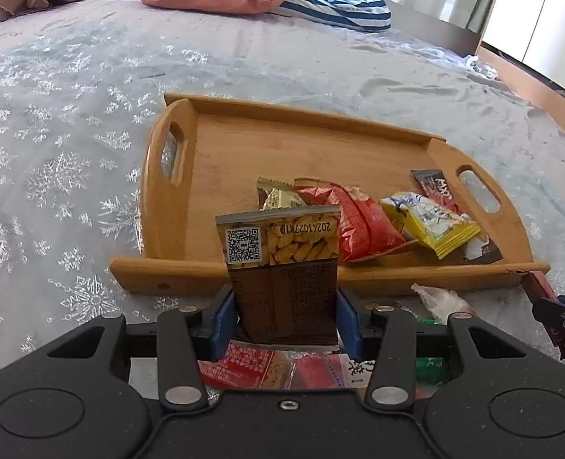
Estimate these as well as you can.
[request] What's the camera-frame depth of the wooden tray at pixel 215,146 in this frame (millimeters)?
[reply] 333 millimeters.
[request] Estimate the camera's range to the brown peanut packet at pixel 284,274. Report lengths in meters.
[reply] 0.141 meters.
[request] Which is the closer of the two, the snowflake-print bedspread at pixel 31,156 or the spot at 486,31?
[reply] The snowflake-print bedspread at pixel 31,156.
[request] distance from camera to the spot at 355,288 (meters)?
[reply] 0.224 meters.
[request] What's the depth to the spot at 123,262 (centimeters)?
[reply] 18.7 centimeters.
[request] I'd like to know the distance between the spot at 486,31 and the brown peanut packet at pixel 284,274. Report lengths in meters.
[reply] 1.852 meters.
